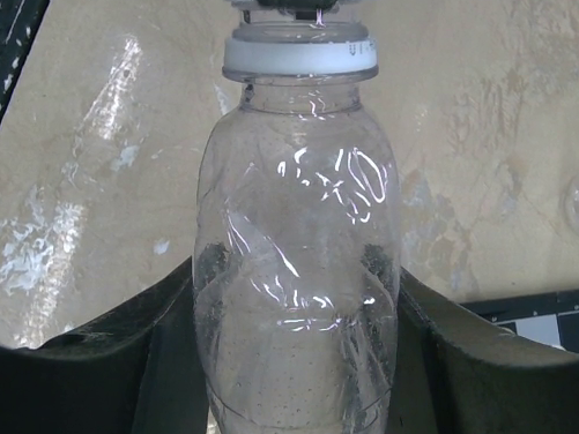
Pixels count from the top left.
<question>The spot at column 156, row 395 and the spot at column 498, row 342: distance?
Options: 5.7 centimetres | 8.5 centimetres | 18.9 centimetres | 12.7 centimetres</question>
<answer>5.7 centimetres</answer>
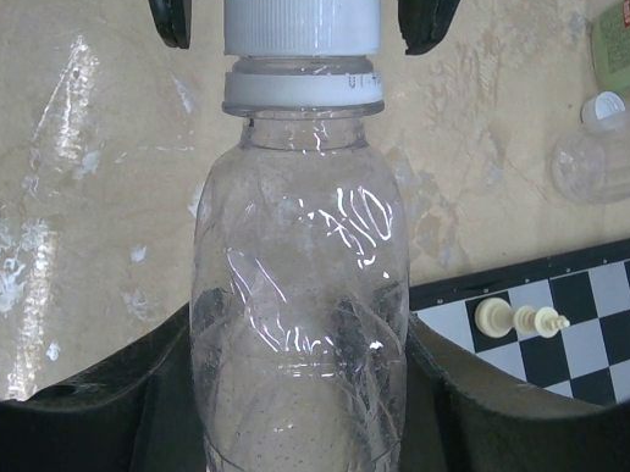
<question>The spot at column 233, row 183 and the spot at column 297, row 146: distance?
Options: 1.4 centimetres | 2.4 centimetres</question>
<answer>1.4 centimetres</answer>
